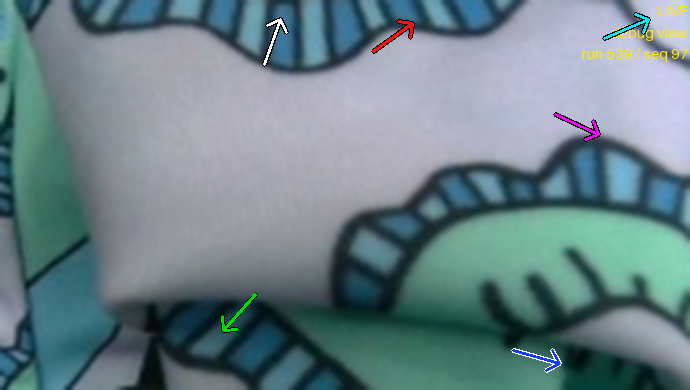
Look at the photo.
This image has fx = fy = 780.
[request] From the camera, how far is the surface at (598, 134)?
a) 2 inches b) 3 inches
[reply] a
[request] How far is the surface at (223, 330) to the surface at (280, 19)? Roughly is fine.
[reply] 1 inch
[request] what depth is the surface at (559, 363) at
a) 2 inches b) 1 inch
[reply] a
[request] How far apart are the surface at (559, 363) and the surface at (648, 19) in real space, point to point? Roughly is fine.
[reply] 1 inch
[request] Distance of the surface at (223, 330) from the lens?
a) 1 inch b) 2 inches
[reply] b
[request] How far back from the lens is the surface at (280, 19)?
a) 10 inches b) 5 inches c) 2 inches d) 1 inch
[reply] c
